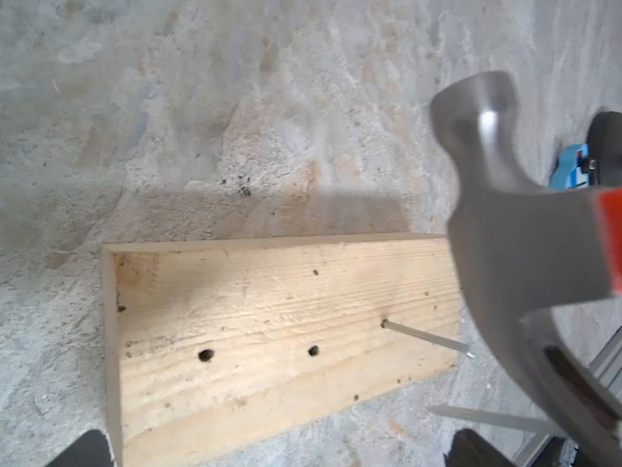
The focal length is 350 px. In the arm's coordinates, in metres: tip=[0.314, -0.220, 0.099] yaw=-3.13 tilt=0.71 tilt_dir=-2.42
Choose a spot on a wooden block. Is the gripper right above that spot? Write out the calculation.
Wooden block: at (255, 334)
Where the gripper would land: (213, 379)
Gap right in the image ~ 0.017 m
Gap up in the image ~ 0.014 m
Image right, in the arm's axes = (cos(yaw), sin(yaw)) = (cos(-3.13), sin(-3.13)) = (-1.000, -0.012)
Image up, in the arm's axes = (-sin(yaw), cos(yaw)) = (0.012, -1.000)
Move = gap right * image right + gap up * image up = 0.017 * (-1.000, -0.012) + 0.014 * (0.012, -1.000) = (-0.017, -0.014) m
New position = tip + move = (0.314, -0.220) + (-0.017, -0.014) = (0.297, -0.234) m
Distance to move = sqrt((-0.017)**2 + (-0.014)**2) = 0.022 m
Lined up (within 0.02 m)? 0.022 >= 0.02, so no
